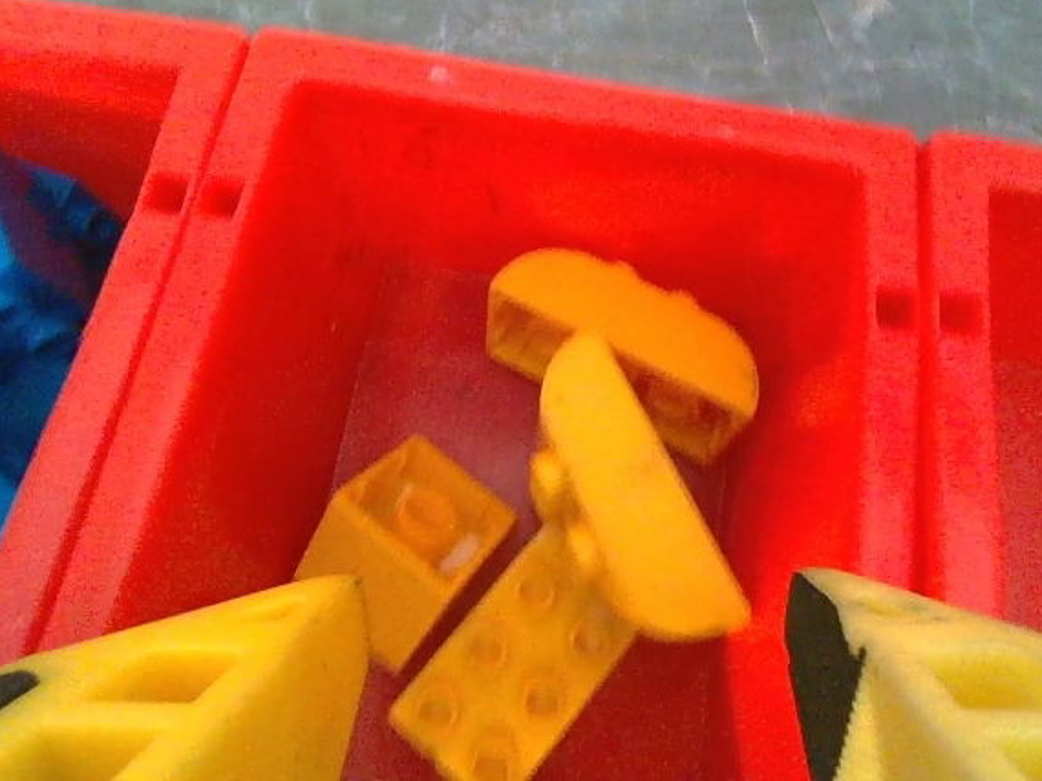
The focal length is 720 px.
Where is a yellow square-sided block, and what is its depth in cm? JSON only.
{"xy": [414, 524], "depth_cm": 15.5}
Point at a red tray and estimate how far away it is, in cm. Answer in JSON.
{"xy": [105, 96], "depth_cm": 13.7}
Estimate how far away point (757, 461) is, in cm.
15.4
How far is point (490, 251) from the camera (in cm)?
17.7
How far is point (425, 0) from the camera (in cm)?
22.6
